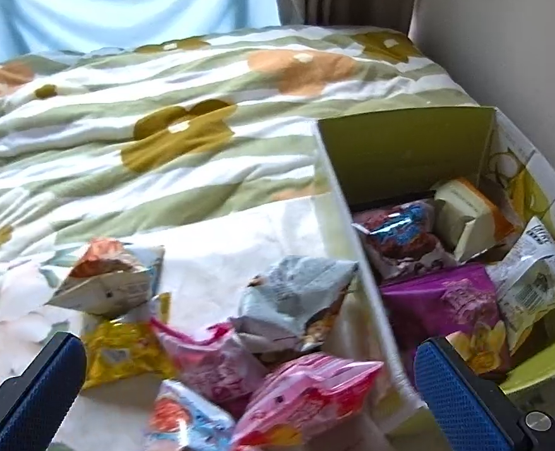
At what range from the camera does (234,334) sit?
36.0 cm

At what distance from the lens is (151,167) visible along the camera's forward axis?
0.865 meters

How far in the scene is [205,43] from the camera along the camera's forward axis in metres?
1.254

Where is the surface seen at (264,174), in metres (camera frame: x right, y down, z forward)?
(-0.027, -0.113, 0.851)

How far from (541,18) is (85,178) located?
1312mm

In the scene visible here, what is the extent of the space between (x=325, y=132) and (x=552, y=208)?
0.988ft

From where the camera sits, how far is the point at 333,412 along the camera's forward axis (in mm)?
274

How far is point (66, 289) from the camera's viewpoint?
0.360 meters

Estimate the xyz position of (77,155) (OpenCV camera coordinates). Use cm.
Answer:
(-51.3, -18.4, 89.9)

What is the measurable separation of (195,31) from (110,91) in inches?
27.21

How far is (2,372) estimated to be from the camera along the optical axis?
0.359 m

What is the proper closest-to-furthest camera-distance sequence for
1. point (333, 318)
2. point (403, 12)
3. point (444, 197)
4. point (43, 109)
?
point (333, 318), point (444, 197), point (43, 109), point (403, 12)

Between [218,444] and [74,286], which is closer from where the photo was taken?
[218,444]

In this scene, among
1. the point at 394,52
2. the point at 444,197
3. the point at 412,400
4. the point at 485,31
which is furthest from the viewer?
the point at 394,52

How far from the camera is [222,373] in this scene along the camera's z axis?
0.339m

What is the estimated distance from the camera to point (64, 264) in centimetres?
47.3

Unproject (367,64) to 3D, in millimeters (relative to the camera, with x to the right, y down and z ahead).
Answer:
(287, -506, 1131)

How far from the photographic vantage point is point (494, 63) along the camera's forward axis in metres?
1.075

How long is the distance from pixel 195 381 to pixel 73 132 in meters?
0.842

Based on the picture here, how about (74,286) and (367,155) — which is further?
(367,155)

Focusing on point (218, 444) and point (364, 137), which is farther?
point (364, 137)

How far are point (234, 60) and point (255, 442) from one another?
3.523 ft

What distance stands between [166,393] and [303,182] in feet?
1.991
